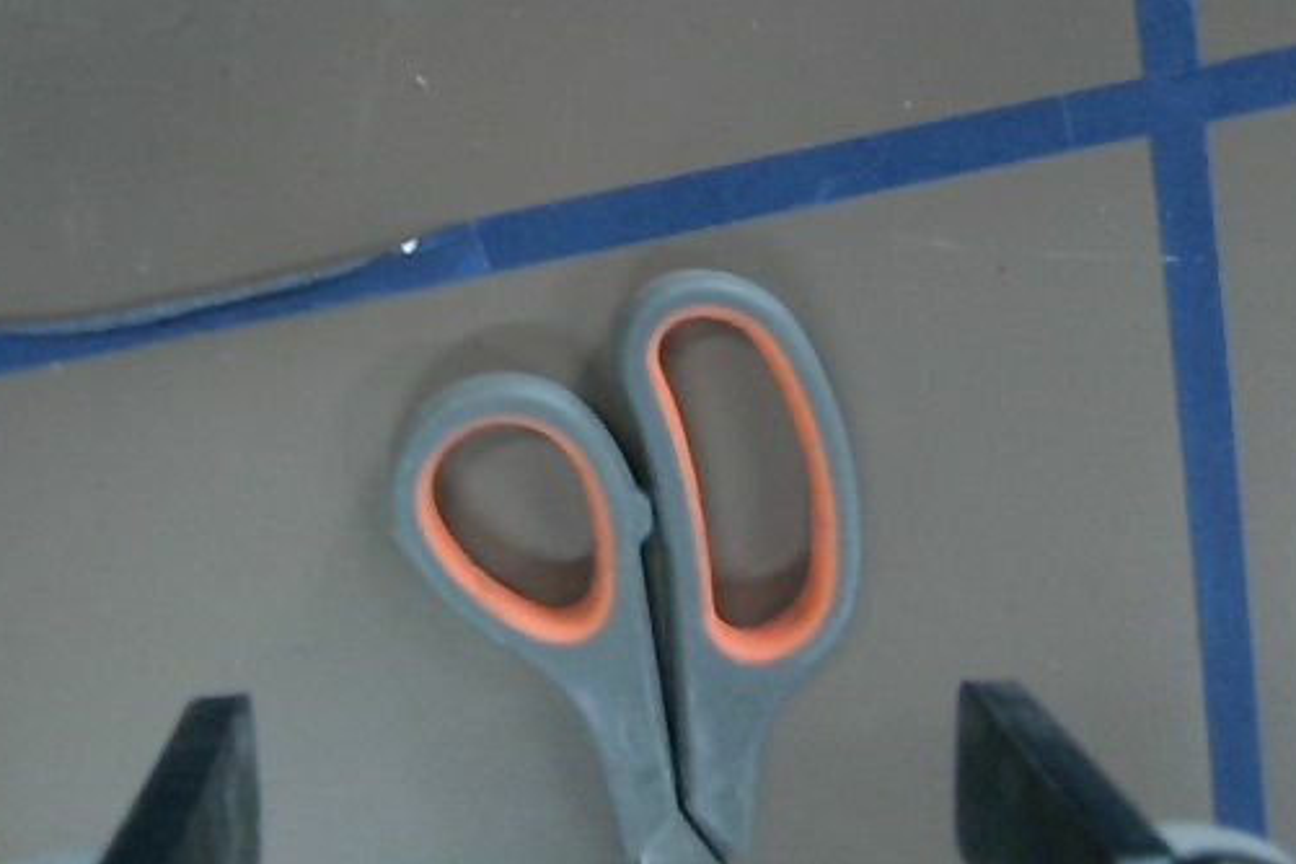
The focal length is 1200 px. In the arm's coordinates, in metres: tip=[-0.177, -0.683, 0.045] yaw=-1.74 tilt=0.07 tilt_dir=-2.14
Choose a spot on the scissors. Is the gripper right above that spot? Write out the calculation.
Scissors: at (673, 686)
Going straight down, the gripper lands at: (560, 573)
Offset right in the picture: about 0.020 m
Offset up in the picture: about -0.021 m
Picture right, in the arm's axes = (cos(yaw), sin(yaw)) = (cos(-1.74), sin(-1.74)) = (-0.168, -0.986)
Picture up, in the arm's axes = (-sin(yaw), cos(yaw)) = (0.986, -0.168)
Move = offset right * picture right + offset up * picture up = 0.020 * (-0.168, -0.986) + (-0.021) * (0.986, -0.168) = (-0.024, -0.016) m
New position = tip + move = (-0.177, -0.683) + (-0.024, -0.016) = (-0.201, -0.699) m
Distance to move = sqrt((-0.024)^2 + (-0.016)^2) = 0.029 m
Lined up (within 0.02 m)? 0.029 >= 0.02, so no
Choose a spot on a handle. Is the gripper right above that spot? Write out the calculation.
Handle: at (738, 673)
Going straight down, the gripper lands at: (560, 573)
Offset right in the picture: about 0.031 m
Offset up in the picture: about -0.018 m
Picture right, in the arm's axes = (cos(yaw), sin(yaw)) = (cos(-1.74), sin(-1.74)) = (-0.168, -0.986)
Picture up, in the arm's axes = (-sin(yaw), cos(yaw)) = (0.986, -0.168)
Move = offset right * picture right + offset up * picture up = 0.031 * (-0.168, -0.986) + (-0.018) * (0.986, -0.168) = (-0.023, -0.028) m
New position = tip + move = (-0.177, -0.683) + (-0.023, -0.028) = (-0.200, -0.711) m
Distance to move = sqrt((-0.023)^2 + (-0.028)^2) = 0.036 m
Lined up (within 0.02 m)? 0.036 >= 0.02, so no
